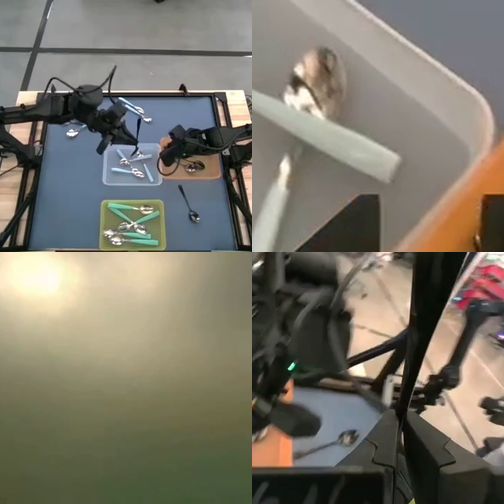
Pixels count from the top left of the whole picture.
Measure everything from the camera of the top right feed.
Operator: Judging by depth only, is the surface at (433, 203) nearer to the viewer than the surface at (452, 221)?
[A] Yes [B] No
Robot: B
Operator: Compute the depth of the surface at (300, 149) in camera coordinates.
[A] 5.9 centimeters [B] 27.4 centimeters [C] 2.8 centimeters [D] 12.8 centimeters
Robot: B
Operator: Looking at this photo, what's the depth of the surface at (476, 179)?
[A] 80.5 centimeters [B] 19.5 centimeters [C] 39.7 centimeters [D] 163.5 centimeters
Robot: B
Operator: What's the depth to the surface at (351, 140)?
[A] 42.9 centimeters [B] 114.7 centimeters [C] 70.1 centimeters [D] 26.2 centimeters
Robot: D
